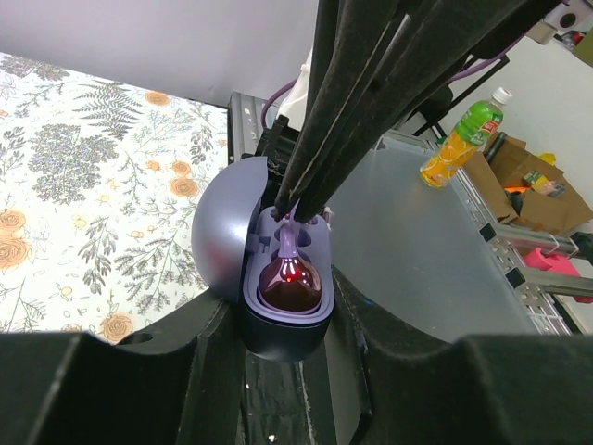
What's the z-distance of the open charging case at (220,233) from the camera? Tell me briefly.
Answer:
0.092m from the camera.
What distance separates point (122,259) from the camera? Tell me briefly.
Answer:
Approximately 0.406m.
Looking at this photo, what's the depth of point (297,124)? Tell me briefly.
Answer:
Roughly 0.431m.
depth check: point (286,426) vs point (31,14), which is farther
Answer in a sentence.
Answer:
Point (31,14) is further away.
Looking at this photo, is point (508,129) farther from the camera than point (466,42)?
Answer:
yes
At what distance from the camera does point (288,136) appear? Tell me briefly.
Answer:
Estimated at 0.431m.
